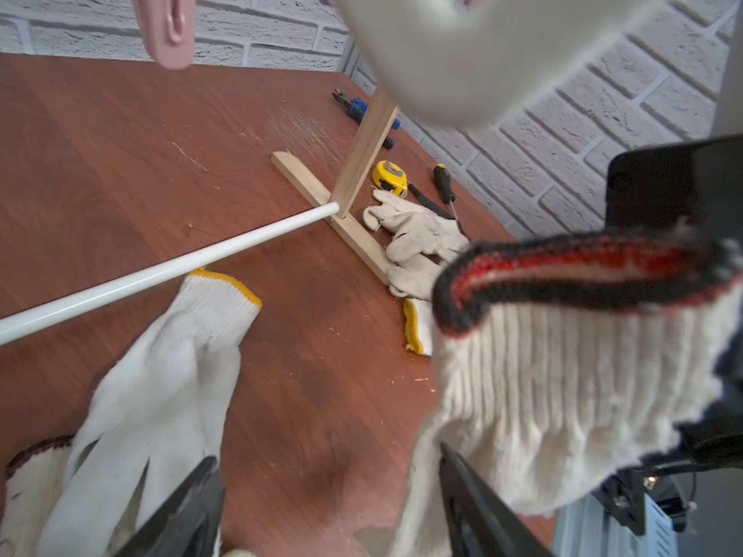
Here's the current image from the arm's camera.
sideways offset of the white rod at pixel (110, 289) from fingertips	16.0 cm left
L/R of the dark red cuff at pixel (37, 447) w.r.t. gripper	left
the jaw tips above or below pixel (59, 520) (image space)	above
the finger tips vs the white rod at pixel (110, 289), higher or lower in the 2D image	lower
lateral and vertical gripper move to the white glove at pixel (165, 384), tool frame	10.8 cm left and 5.5 cm down
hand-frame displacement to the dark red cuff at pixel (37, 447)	16.0 cm left, 6.1 cm down and 5.2 cm forward
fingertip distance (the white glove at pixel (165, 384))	15.2 cm
